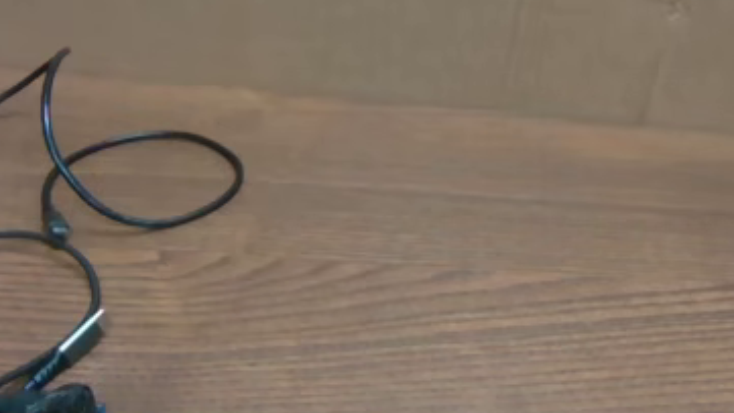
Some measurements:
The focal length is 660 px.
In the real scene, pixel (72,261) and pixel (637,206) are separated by 387 mm, point to point.
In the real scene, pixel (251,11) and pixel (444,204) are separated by 255 mm, point to point.
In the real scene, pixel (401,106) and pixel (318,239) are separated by 229 mm, point to point.
